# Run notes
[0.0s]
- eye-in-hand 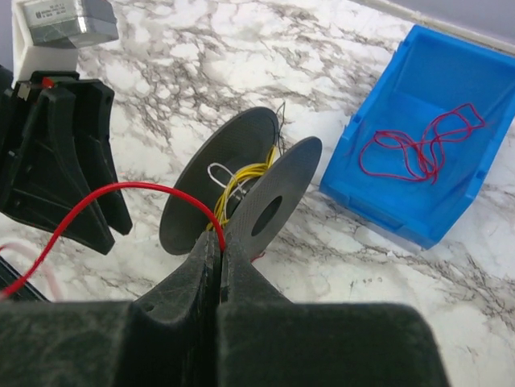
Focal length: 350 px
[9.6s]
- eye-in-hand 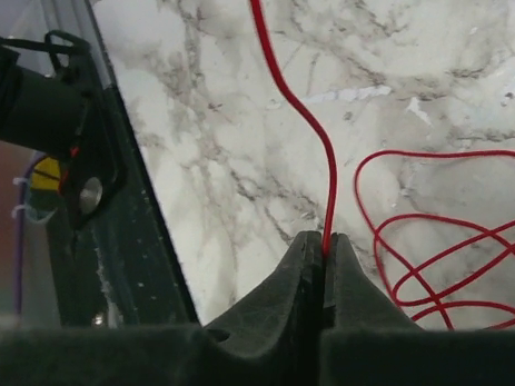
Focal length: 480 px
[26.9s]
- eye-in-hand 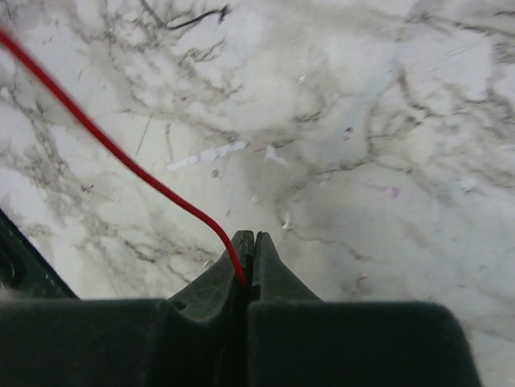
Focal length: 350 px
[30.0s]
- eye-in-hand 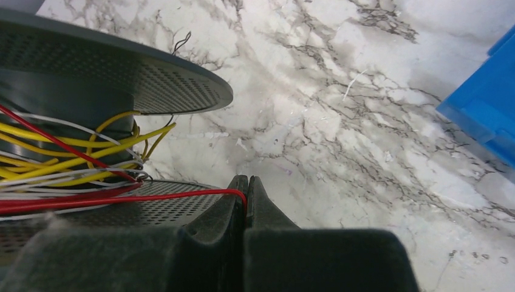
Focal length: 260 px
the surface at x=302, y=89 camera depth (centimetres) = 29
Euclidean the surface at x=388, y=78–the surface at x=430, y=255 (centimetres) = 17
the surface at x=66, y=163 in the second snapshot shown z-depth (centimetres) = 45
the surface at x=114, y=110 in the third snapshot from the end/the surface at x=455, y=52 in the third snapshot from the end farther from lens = surface at x=114, y=110 in the third snapshot from the end
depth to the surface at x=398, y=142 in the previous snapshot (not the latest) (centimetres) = 17
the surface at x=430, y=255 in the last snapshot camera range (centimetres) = 23
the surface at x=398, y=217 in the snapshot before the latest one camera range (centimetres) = 17
